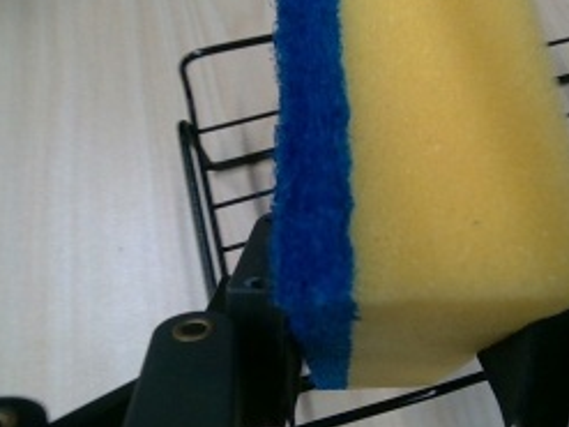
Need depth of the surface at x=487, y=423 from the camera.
Approximately 186 mm.
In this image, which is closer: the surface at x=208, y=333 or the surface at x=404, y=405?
the surface at x=208, y=333
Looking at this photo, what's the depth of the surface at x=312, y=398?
Close to 197 mm.
